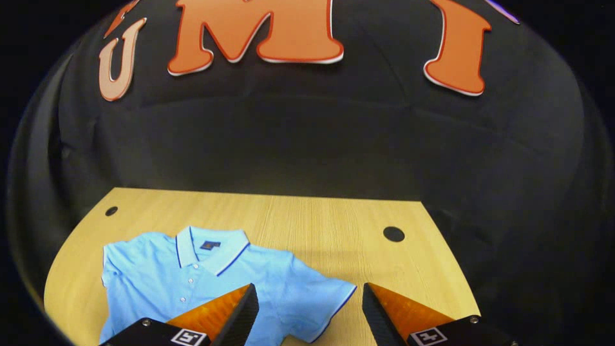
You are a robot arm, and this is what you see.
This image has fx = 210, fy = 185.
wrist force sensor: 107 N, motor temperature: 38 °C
[request] I need to know which is nearer the camera, pixel 360,51 or pixel 216,326. Use a full sentence.
[reply] Comparing how far pixel 360,51 and pixel 216,326 are from the camera, the nearer is pixel 216,326.
[request] Find which of pixel 252,57 and pixel 232,171 lies farther from the camera. Use a full sentence.
[reply] Checking pixel 252,57 against pixel 232,171, the farther from the camera turns out to be pixel 232,171.
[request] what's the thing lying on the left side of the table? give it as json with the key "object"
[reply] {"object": "light blue polo shirt"}
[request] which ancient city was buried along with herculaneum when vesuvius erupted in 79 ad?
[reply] pompeii
[request] Work out whether pixel 232,155 or the shirt at 184,278 is the more distant one. Use a full sentence.
[reply] Of pixel 232,155 and the shirt at 184,278, the one farther from the camera is pixel 232,155.
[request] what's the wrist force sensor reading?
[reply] 107 N
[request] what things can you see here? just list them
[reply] a polo shirt, a wooden table, a black cloth, orange letters, gripper fingers
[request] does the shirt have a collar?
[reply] yes, it does
